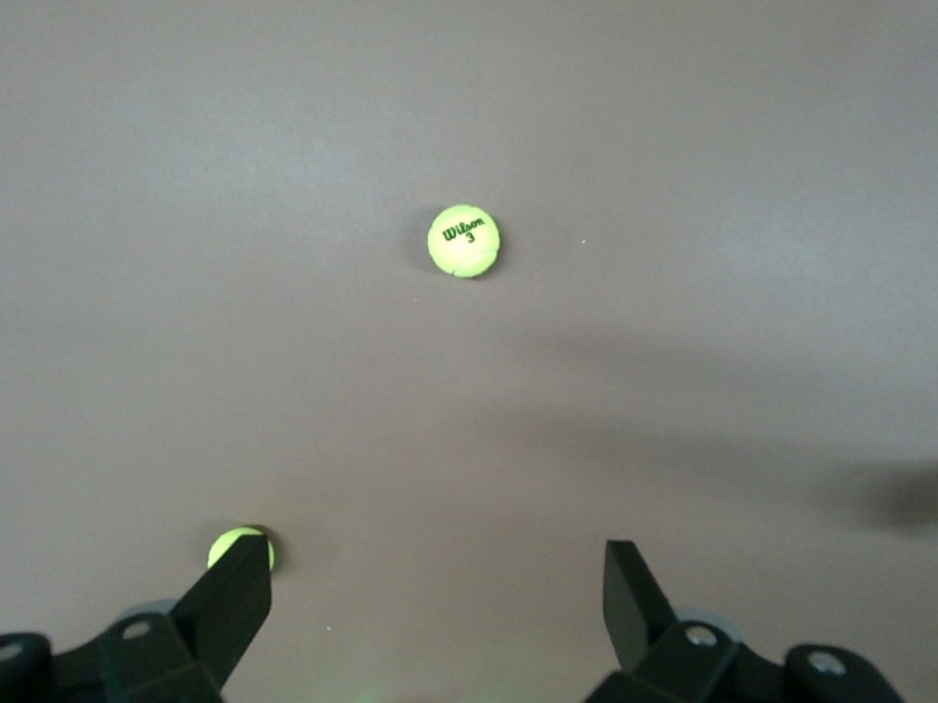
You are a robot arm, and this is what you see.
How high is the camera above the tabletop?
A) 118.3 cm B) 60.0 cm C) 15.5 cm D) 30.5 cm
B
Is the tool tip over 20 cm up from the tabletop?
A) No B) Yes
B
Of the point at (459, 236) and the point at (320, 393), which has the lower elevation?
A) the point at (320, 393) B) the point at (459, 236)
A
